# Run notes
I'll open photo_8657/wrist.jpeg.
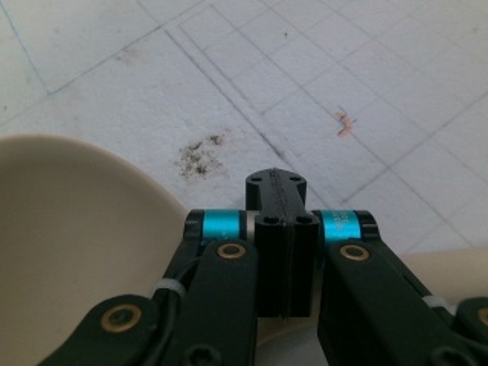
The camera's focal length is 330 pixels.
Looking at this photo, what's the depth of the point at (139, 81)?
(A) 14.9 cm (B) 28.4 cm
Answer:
A
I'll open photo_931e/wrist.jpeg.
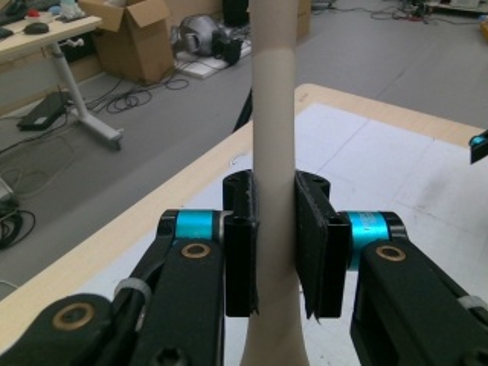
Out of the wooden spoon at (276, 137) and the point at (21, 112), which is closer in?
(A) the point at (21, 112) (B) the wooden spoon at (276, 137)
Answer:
B
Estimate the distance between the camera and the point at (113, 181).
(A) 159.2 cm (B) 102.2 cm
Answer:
A
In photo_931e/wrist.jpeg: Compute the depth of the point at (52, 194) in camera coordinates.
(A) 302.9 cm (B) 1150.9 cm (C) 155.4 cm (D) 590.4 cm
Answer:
C
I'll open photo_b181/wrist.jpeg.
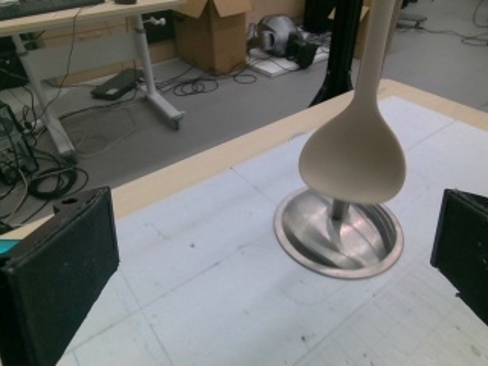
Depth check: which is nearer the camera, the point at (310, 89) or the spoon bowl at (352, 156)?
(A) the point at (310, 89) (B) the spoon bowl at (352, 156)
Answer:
B
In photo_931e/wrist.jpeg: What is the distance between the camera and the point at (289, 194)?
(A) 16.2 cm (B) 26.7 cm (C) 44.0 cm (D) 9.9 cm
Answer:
D
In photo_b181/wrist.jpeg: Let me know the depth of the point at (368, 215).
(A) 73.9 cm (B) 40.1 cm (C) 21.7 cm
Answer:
B
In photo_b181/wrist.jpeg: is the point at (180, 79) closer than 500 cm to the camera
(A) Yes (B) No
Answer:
A
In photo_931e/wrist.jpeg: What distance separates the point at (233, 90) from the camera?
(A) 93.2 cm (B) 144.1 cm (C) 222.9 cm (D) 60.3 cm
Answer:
C
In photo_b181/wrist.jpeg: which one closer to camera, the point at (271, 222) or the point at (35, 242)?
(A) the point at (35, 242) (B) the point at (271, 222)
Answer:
A
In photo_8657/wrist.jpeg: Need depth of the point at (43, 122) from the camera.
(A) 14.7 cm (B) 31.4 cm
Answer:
A
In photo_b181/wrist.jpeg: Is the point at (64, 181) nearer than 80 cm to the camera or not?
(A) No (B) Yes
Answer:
A
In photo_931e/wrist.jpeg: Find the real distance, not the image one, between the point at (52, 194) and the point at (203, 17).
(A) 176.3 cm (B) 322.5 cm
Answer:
A
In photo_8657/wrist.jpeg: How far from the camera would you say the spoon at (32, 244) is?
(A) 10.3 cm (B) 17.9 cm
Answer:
A
